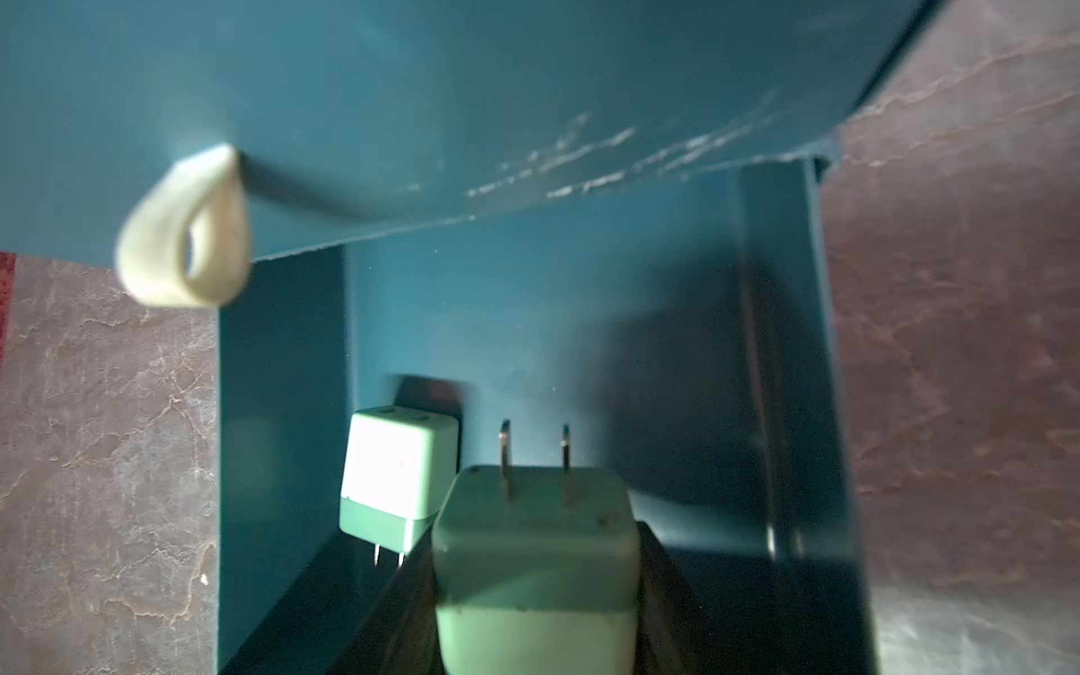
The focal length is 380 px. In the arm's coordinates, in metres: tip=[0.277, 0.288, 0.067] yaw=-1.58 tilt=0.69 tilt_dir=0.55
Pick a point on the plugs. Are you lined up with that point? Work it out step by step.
Plugs: pixel (534, 555)
Where the gripper would land if lowered vertically: (535, 547)
Error right in the image ≈ 0.010 m
Error up in the image ≈ 0.009 m (measured in the arm's xy plane; from this camera angle, the point appears below the landing spot)
Image right, in the arm's axes = (cos(yaw), sin(yaw)) = (cos(-1.58), sin(-1.58)) = (-0.009, -1.000)
Image up, in the arm's axes = (-sin(yaw), cos(yaw)) = (1.000, -0.009)
Move = error right × image right + error up × image up = 0.010 × (-0.009, -1.000) + 0.009 × (1.000, -0.009) = (0.009, -0.010) m
Target = tip + move = (0.277, 0.288) + (0.009, -0.010) = (0.286, 0.278) m
Length of the move = √(0.009² + (-0.010)²) = 0.013 m
Lined up (within 0.02 m)? 0.013 < 0.02, so yes
